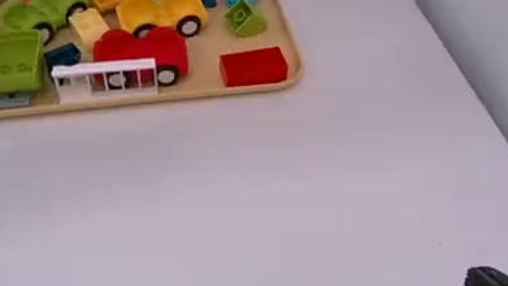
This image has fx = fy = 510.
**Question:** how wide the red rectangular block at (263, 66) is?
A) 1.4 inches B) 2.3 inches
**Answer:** A) 1.4 inches

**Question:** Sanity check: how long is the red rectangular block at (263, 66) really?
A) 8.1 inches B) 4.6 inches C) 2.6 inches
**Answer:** C) 2.6 inches

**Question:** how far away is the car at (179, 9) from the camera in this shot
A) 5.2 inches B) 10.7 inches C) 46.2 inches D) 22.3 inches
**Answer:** D) 22.3 inches

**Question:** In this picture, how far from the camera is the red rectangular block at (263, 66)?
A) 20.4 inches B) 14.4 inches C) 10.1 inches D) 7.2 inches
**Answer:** A) 20.4 inches

